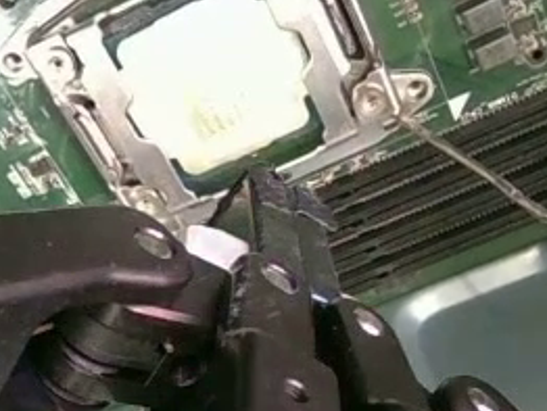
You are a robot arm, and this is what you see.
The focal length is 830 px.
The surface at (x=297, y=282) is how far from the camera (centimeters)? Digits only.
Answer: 12.4
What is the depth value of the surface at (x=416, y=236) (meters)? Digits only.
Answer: 0.252
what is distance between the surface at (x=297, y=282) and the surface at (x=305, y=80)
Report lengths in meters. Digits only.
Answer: 0.106
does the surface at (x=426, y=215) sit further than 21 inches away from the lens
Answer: Nope
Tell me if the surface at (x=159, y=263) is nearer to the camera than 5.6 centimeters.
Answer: Nope
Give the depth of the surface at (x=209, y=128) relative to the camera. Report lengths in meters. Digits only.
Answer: 0.225
